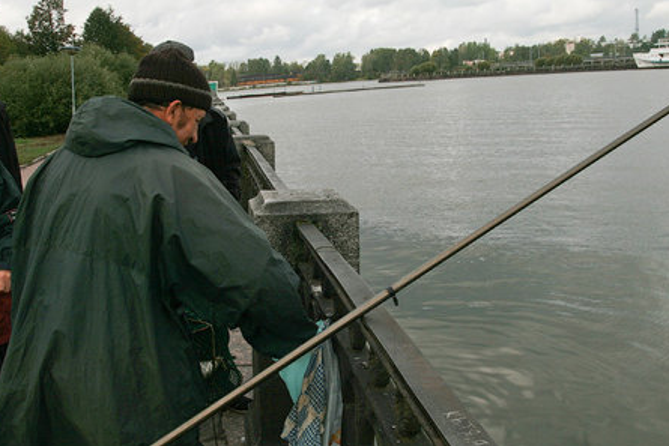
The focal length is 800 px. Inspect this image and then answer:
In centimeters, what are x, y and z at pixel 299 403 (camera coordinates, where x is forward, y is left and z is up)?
(270, 12, -61)

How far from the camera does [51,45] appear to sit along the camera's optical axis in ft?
254

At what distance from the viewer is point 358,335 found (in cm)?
240

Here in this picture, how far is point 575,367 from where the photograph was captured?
370 inches

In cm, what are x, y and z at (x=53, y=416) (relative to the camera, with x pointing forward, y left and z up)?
(209, 73, -51)

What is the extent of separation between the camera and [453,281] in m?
12.6

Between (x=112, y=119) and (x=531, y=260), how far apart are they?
12360 mm

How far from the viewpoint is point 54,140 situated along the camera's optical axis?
30.5 m

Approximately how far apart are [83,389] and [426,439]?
857 mm

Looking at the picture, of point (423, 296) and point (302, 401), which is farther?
point (423, 296)

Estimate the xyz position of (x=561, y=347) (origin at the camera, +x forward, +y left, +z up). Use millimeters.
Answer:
(9926, -2810, -1545)

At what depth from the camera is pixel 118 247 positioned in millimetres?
1979

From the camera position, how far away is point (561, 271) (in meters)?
13.2

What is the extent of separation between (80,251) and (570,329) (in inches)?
370

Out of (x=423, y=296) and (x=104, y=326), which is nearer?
(x=104, y=326)

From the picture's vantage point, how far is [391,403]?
210cm

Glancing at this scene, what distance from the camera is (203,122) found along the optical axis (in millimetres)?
5769

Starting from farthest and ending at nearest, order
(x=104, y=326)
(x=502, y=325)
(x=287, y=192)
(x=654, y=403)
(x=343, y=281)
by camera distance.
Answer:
1. (x=502, y=325)
2. (x=654, y=403)
3. (x=287, y=192)
4. (x=343, y=281)
5. (x=104, y=326)

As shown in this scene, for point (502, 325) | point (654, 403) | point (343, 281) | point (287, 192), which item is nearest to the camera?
point (343, 281)

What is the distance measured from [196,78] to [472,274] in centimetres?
1098

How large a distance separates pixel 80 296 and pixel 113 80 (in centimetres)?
4472

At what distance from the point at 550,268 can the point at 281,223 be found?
1072 cm

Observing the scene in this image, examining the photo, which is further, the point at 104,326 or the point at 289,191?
the point at 289,191
